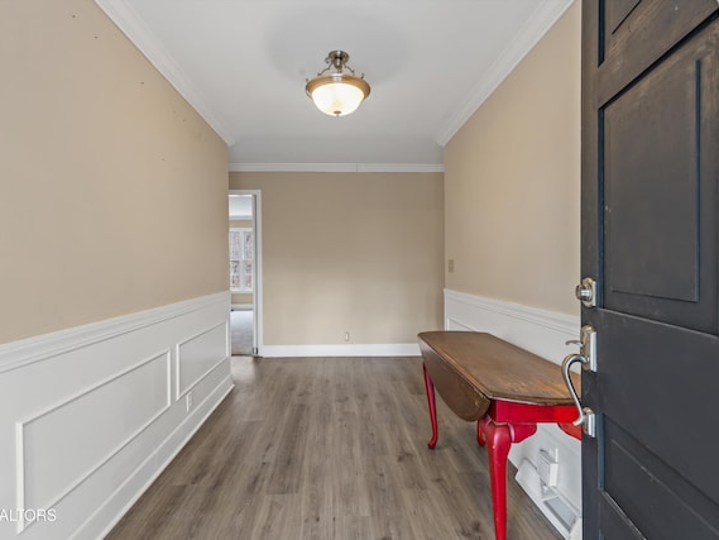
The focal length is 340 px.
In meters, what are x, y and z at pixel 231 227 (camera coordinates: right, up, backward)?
(-3.40, 1.14, -8.95)

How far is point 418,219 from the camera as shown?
4445 mm

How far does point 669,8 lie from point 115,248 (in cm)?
202

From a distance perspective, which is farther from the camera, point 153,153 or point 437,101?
point 437,101

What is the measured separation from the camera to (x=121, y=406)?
5.37 ft

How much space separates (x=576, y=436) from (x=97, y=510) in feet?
6.67

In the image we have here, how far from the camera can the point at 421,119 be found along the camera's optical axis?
2.99 meters

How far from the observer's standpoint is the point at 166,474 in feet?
6.34

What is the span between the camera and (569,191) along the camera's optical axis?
1.63 meters

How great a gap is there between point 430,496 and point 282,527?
0.76m

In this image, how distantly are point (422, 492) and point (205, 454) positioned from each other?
136 centimetres

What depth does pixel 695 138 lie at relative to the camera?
0.58m

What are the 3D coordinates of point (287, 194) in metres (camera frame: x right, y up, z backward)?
(-0.92, 0.96, -4.29)

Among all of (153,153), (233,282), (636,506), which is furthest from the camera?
(233,282)

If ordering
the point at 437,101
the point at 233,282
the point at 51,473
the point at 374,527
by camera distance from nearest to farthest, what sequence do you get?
the point at 51,473, the point at 374,527, the point at 437,101, the point at 233,282

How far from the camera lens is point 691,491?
59 cm

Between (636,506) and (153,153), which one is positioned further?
(153,153)

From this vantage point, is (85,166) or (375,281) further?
(375,281)

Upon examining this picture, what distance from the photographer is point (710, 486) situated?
0.54 meters

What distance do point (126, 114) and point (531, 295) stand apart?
2.36 meters

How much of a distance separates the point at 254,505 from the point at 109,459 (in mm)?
718

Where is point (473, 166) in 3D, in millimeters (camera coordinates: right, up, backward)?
(886, 814, -2726)

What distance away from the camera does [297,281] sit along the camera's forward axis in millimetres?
4350
